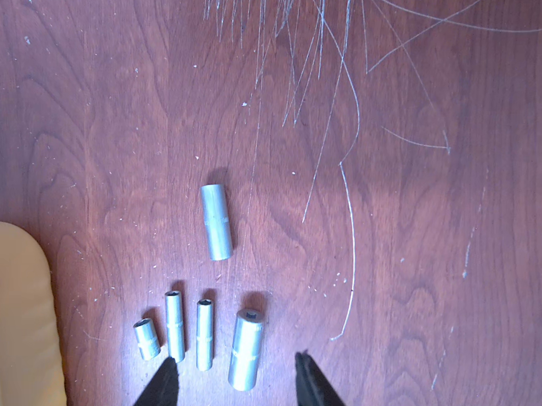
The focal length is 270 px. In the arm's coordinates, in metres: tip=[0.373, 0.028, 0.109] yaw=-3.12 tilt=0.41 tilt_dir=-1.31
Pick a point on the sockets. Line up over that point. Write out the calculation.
Sockets: pixel (205, 333)
Spot straight below the gripper: (258, 287)
Offset right in the picture ≈ -0.037 m
Offset up in the picture ≈ -0.029 m
Picture right, in the arm's axes = (cos(yaw), sin(yaw)) = (cos(-3.12), sin(-3.12)) = (-1.000, -0.022)
Picture up, in the arm's axes = (-sin(yaw), cos(yaw)) = (0.022, -1.000)
Move = offset right · picture right + offset up · picture up = -0.037 · (-1.000, -0.022) + (-0.029) · (0.022, -1.000) = (0.036, 0.030) m
Goal = tip + move = (0.373, 0.028) + (0.036, 0.030) = (0.409, 0.058) m
Length of the move = √(0.036² + 0.030²) = 0.047 m
Lined up before moving (within 0.02 m)? 0.047 ≥ 0.02, so no
